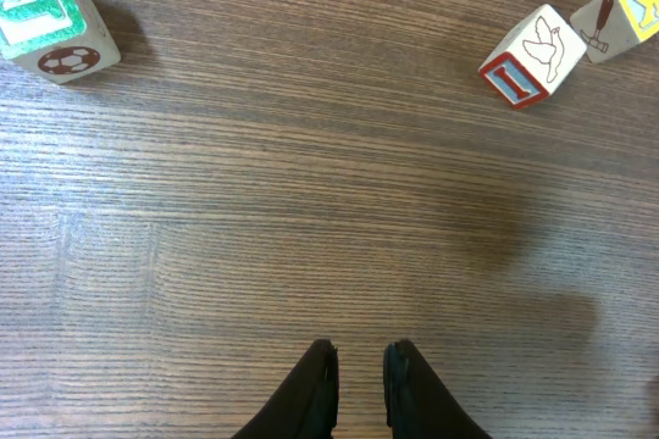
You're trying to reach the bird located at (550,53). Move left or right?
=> Right, that's it.
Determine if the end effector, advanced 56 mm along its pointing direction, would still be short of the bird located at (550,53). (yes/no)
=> yes
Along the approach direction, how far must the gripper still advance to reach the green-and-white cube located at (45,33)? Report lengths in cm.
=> Roughly 8.3 cm ahead of the tips.
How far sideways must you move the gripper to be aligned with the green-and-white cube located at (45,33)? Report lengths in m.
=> Close to 0.114 m left.
